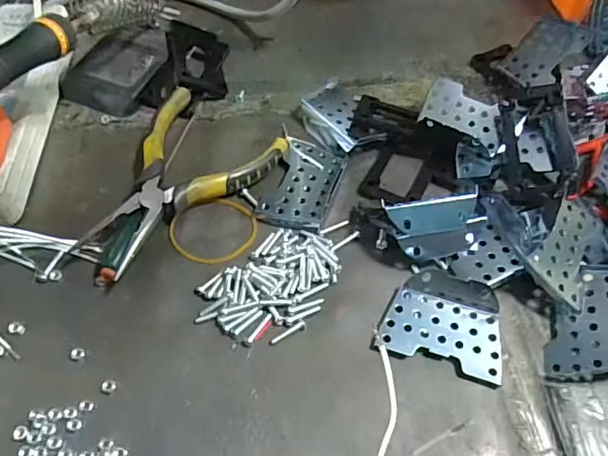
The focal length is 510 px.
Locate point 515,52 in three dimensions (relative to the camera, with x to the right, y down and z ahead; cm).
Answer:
(17.1, -14.3, 41.8)

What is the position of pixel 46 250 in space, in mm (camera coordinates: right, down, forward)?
(-165, 14, 327)

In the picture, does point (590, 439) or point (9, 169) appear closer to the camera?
point (590, 439)

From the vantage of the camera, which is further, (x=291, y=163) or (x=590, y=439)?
(x=291, y=163)

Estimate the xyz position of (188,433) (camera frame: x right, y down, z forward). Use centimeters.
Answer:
(-6.1, 10.8, 26.9)

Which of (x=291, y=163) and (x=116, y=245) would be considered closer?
(x=116, y=245)

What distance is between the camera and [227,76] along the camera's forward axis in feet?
1.38

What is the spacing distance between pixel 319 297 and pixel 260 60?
0.23 metres

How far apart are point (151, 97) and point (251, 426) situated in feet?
0.85

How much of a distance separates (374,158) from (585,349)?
0.18m

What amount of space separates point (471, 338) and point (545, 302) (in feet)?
0.20

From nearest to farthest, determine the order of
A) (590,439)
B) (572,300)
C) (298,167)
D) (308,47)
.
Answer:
(590,439) → (572,300) → (298,167) → (308,47)

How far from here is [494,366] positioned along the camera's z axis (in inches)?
11.36

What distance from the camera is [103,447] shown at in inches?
10.34

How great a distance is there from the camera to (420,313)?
0.31 m

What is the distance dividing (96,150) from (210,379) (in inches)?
7.91

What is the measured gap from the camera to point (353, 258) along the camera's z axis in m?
0.33

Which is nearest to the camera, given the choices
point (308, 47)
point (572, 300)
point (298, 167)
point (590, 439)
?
point (590, 439)

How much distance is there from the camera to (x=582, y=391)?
0.947ft

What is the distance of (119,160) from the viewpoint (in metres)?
0.38

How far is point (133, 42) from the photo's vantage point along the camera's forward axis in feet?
1.41

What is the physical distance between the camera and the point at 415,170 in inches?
14.78

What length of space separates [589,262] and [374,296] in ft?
0.46
